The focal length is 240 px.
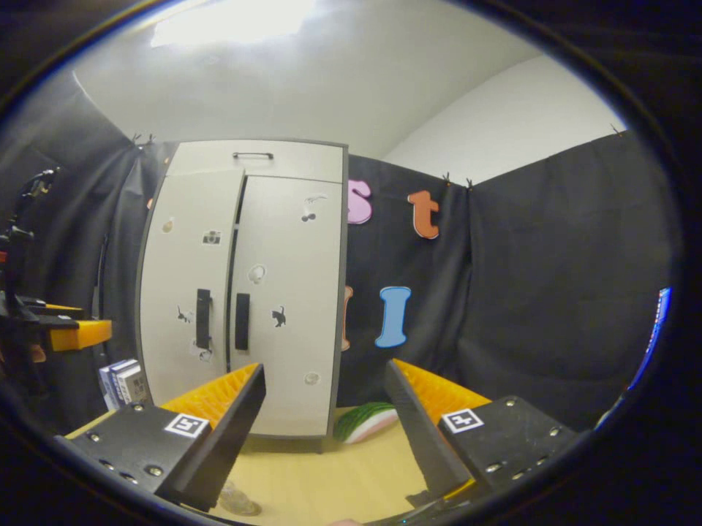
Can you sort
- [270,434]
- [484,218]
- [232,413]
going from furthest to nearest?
[484,218]
[270,434]
[232,413]

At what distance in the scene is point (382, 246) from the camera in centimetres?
104.9

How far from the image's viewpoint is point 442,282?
1.12 m

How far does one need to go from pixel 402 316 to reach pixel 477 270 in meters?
0.53

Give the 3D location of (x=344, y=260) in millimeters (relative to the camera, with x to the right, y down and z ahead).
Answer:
(-15, -7, 593)

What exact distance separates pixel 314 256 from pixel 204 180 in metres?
0.39

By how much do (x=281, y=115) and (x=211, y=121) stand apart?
2.473 feet

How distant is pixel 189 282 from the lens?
0.47 metres

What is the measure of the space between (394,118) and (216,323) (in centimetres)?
245.7

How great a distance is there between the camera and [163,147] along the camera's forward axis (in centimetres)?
74.5

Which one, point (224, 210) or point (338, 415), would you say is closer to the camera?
point (224, 210)

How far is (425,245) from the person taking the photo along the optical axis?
1133 mm

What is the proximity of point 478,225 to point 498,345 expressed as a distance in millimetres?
746

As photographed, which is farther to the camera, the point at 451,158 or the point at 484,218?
the point at 451,158

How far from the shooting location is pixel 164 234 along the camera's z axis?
46.2 cm

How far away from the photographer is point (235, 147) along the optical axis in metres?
0.56

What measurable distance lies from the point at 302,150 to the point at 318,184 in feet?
0.48

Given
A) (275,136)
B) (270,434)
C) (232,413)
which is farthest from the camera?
(275,136)

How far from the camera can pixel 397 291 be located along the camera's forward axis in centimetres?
104.7

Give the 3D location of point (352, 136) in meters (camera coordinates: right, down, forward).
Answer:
(0.056, -1.582, 2.233)

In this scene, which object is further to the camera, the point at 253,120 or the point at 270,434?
the point at 253,120

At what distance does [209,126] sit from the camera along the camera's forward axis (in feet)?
5.71

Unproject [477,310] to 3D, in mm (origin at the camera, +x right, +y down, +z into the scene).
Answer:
(678, 273, 1087)
